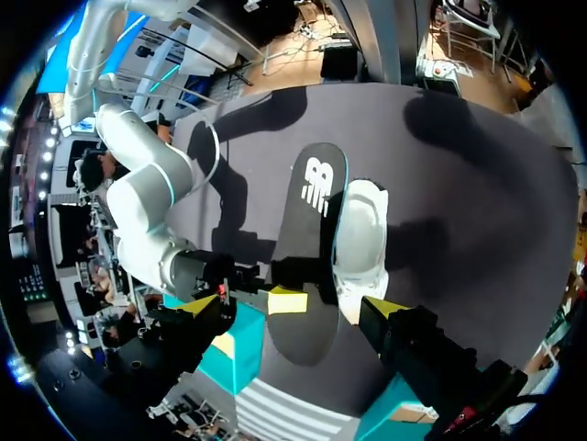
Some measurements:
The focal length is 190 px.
Q1. At what distance from the camera does the spot at pixel (246, 322) appear (cm)?
A1. Somewhere near 45.8 centimeters.

Q2. At what distance from the camera does the spot at pixel (182, 113) appear (cm)?
A2. Somewhere near 208.0 centimeters.

Q3. At what distance from the camera does the spot at pixel (368, 366) appear (cm)?
A3. Somewhere near 38.0 centimeters.

Q4. At what distance from the camera does the spot at pixel (178, 323) appear (cm)?
A4. Somewhere near 6.3 centimeters.

Q5. At what distance from the camera does the spot at pixel (192, 187) appear (cm)?
A5. Somewhere near 33.7 centimeters.

Q6. At what distance from the camera does the spot at pixel (253, 113) appear (cm)?
A6. Somewhere near 50.4 centimeters.

Q7. What's the length of the vector from the spot at pixel (253, 113) to the spot at pixel (178, 323) (cm)?
A7. Around 58.2 centimeters.

Q8. How far into the scene is the spot at pixel (315, 206), counting from the camera (cm)?
A8. I'd say 19.1 centimeters.

